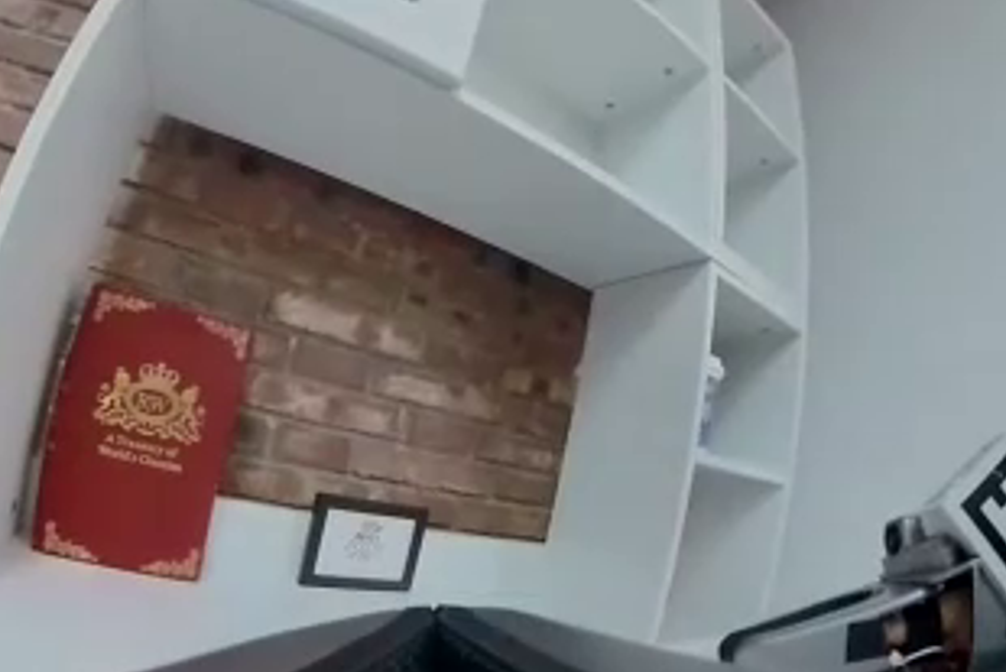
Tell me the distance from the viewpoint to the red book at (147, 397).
0.447 meters
